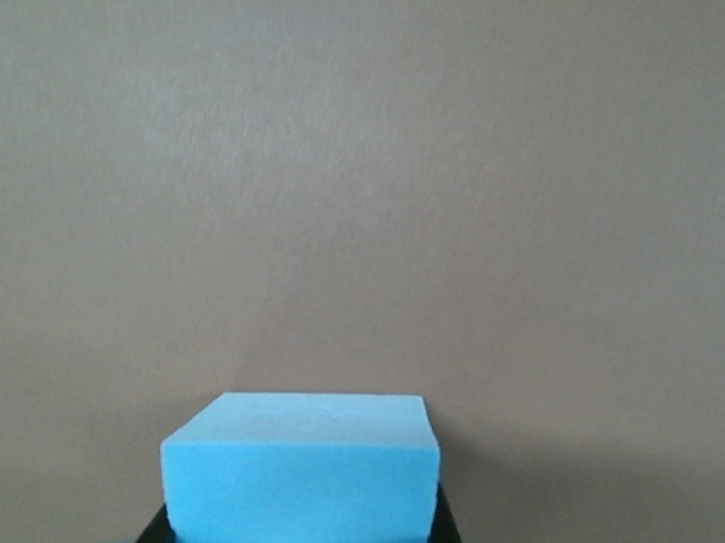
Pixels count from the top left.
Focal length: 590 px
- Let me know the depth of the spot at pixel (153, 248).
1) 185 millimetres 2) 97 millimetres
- 1) 185 millimetres
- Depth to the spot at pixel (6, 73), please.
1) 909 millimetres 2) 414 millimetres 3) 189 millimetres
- 3) 189 millimetres
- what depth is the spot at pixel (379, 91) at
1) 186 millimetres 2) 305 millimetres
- 1) 186 millimetres
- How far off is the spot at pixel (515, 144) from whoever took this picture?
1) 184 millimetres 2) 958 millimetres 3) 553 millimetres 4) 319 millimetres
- 1) 184 millimetres
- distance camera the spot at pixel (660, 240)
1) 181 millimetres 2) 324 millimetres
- 1) 181 millimetres
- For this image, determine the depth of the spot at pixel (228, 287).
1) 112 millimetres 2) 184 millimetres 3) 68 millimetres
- 2) 184 millimetres
